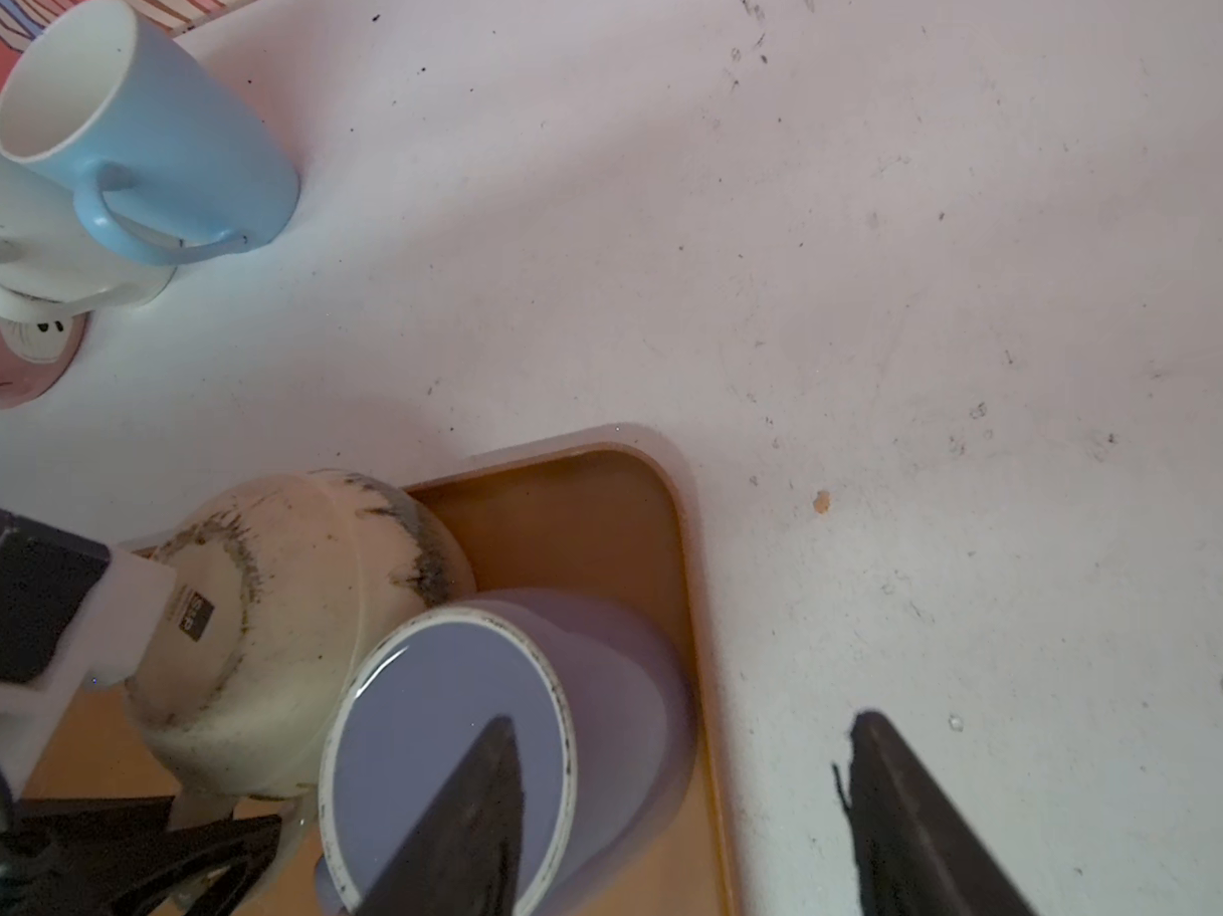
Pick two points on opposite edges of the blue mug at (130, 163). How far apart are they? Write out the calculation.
Physical span: about 8.7 cm
Opposite edges: (79, 219), (211, 77)
Apparent span = sqrt((211 - 79)^2 + (219 - 77)^2) = 194 px
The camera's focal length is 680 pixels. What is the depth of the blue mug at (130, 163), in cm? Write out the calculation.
Depth = focal length * physical span / apparent span = 680 * 8.7 / 194 = 30.5 cm
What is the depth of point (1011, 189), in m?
0.266
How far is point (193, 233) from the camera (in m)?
0.351
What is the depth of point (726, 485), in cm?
26.4
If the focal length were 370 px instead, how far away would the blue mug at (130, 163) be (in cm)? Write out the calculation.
Depth = focal length * physical span / apparent span = 370 * 8.7 / 194 = 16.6 cm
